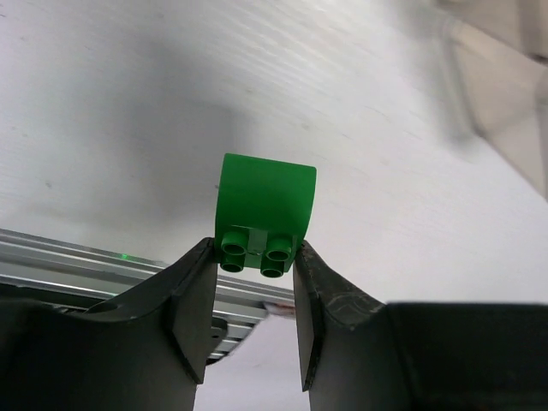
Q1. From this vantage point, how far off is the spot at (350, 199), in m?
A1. Depth: 0.21 m.

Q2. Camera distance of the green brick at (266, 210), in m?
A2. It's 0.11 m away.

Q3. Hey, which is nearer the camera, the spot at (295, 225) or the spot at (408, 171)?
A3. The closer one is the spot at (295, 225).

